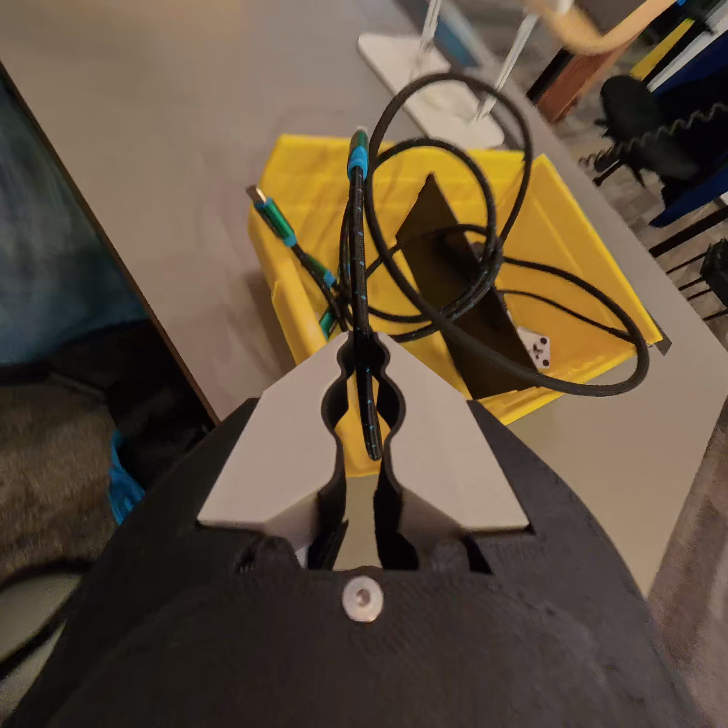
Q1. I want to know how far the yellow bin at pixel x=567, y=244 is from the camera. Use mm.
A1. 335

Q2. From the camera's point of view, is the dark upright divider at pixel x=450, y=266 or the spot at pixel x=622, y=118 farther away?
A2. spot at pixel x=622, y=118

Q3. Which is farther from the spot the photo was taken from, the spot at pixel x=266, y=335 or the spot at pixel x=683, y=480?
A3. spot at pixel x=683, y=480

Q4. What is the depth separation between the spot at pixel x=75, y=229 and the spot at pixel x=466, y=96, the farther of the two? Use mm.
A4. 259

